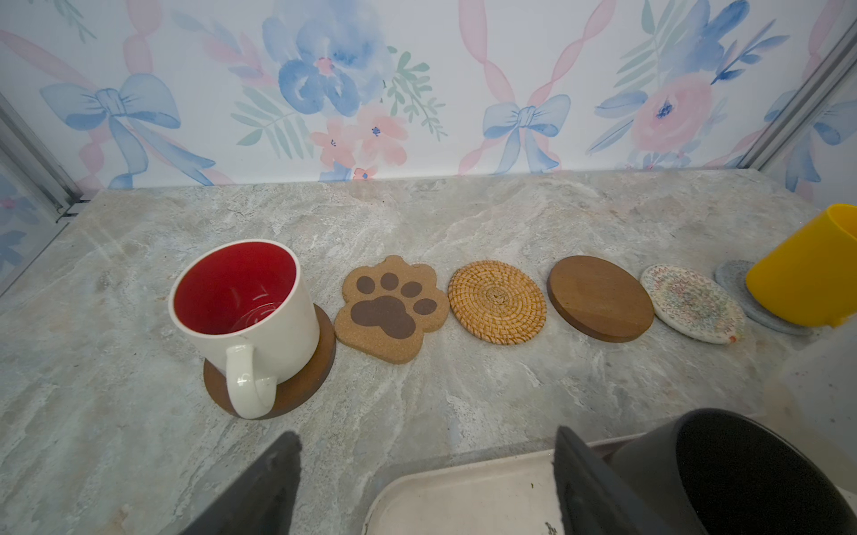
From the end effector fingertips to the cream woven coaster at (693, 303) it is thirty-nine centimetres.
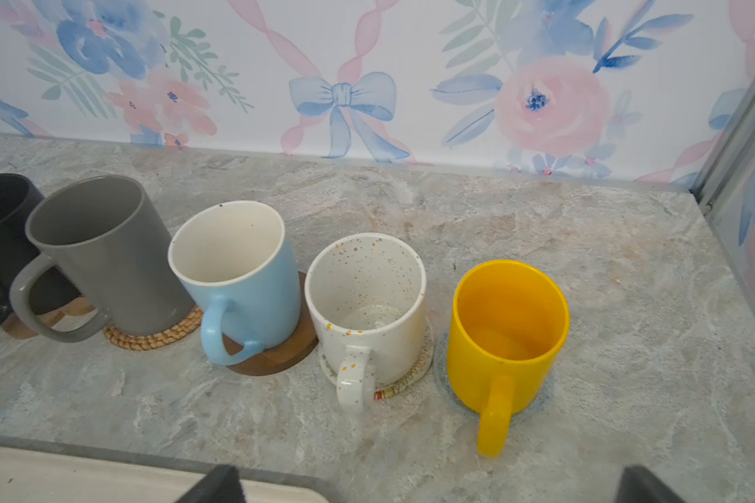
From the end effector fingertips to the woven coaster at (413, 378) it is twenty-six centimetres.
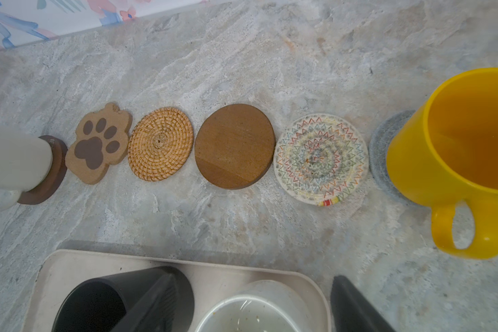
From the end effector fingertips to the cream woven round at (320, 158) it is twenty centimetres.
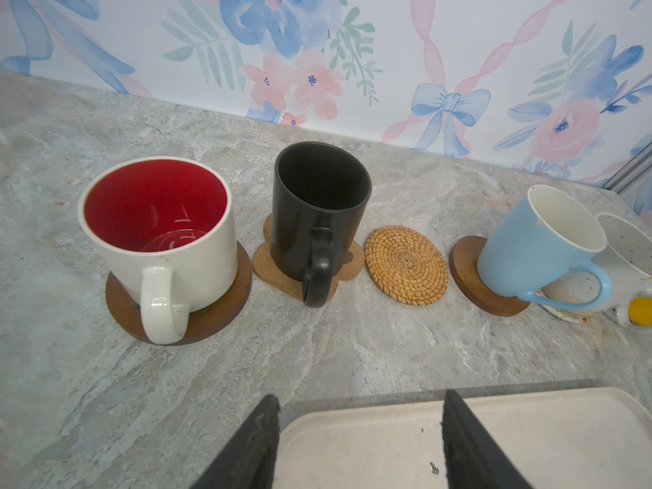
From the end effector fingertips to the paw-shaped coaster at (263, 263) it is twenty centimetres.
